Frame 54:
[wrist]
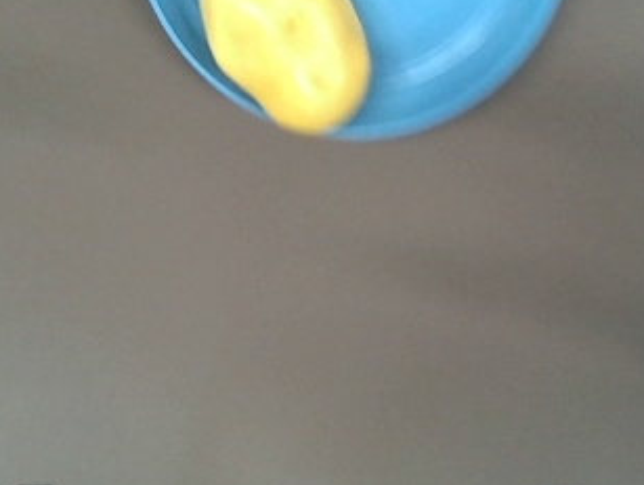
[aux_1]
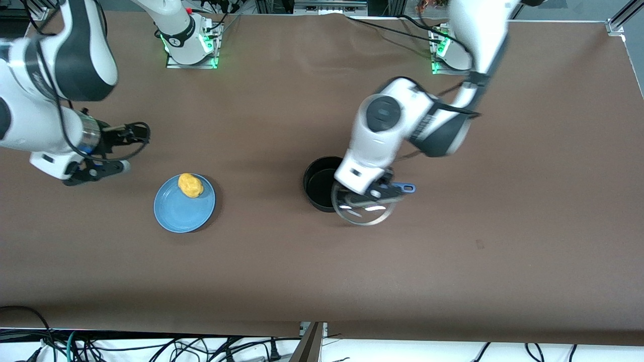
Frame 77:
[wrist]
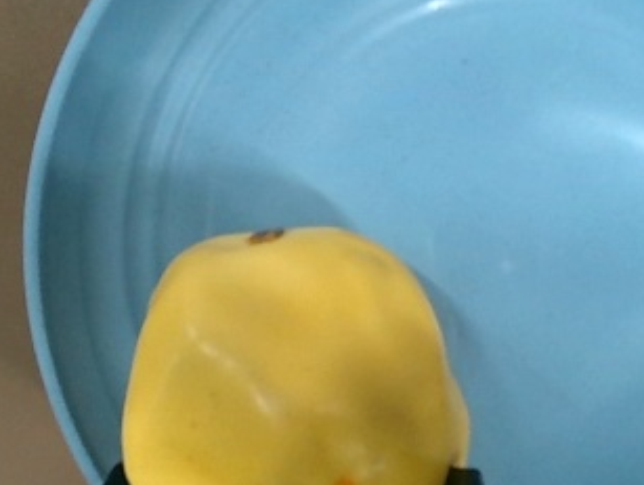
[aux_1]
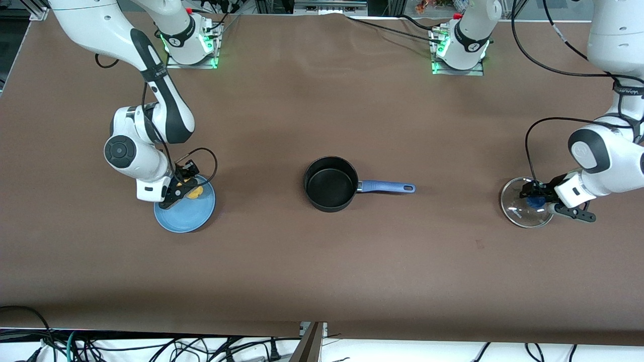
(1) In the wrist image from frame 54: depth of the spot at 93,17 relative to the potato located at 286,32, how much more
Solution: 58 mm
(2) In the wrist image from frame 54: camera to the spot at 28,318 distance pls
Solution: 494 mm
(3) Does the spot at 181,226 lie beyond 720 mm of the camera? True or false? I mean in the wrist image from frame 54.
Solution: False
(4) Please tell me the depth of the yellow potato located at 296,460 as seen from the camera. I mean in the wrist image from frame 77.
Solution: 138 mm
